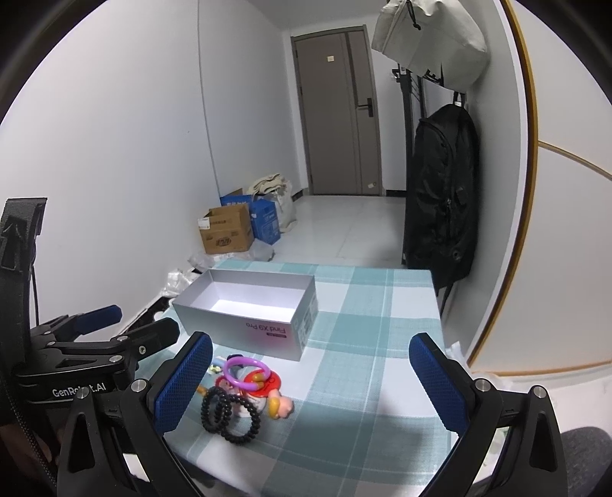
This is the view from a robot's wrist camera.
The box @ column 249, row 329 is how far from the camera? Use millimetres. Answer: It's about 254 mm away.
Which is closer to where the photo was taken from, the spot at pixel column 158, row 101 or the spot at pixel column 318, row 447? Answer: Should be the spot at pixel column 318, row 447.
Let me know how far beyond the spot at pixel column 368, row 328 the spot at pixel column 389, row 232 sits along the viewing direction. Use millimetres. Answer: Something like 1278 mm.
How far does the spot at pixel column 285, row 203 lie from the point of view of this shot? Use millimetres. Answer: The depth is 1668 mm.
